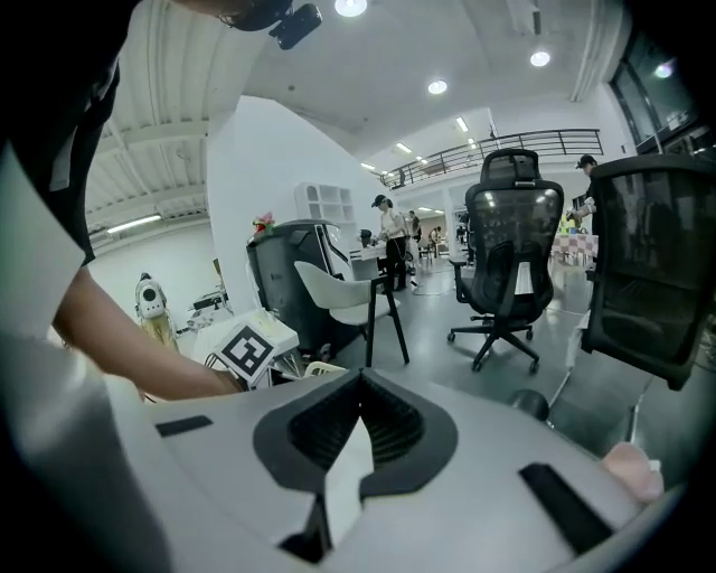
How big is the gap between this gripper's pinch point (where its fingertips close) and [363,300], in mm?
699

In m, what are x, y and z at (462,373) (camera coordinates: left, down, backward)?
(-0.610, 0.521, -0.865)

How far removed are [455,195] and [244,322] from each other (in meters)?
6.29

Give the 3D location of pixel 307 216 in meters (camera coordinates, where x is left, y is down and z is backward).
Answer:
(0.811, -1.051, -2.335)

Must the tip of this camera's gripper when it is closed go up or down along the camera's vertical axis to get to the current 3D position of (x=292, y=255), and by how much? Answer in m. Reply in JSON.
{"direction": "up", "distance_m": 0.262}

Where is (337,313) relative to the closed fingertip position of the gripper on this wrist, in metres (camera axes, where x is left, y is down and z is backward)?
(0.135, 0.104, -0.862)

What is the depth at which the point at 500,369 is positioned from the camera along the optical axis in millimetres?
786

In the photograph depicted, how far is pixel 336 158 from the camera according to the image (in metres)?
2.80

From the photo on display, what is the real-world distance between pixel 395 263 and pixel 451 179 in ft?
13.49

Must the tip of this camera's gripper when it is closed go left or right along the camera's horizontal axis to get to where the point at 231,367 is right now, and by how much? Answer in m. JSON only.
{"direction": "left", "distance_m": 0.157}

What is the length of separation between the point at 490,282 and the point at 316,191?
256.4cm

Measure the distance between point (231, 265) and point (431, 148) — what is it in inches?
272.12

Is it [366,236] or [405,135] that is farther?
[405,135]

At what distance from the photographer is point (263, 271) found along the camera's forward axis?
1233 mm

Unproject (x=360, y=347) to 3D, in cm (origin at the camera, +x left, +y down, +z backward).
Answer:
(0.7, 50.3, -135.4)

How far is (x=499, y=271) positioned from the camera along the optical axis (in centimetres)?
72.5

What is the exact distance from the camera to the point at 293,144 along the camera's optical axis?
2183 mm

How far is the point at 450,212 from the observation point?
475.2cm

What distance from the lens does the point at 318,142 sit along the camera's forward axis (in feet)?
8.19

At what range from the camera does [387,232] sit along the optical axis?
2399mm

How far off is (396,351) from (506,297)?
0.83m

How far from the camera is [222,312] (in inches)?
54.14

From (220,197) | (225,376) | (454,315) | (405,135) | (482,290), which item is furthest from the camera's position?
(405,135)

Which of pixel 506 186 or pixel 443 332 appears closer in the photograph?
pixel 506 186

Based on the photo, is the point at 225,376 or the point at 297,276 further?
the point at 297,276

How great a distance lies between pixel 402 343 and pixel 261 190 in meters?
2.52

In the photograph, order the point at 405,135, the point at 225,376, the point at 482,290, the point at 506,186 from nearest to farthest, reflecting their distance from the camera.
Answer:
the point at 225,376, the point at 506,186, the point at 482,290, the point at 405,135
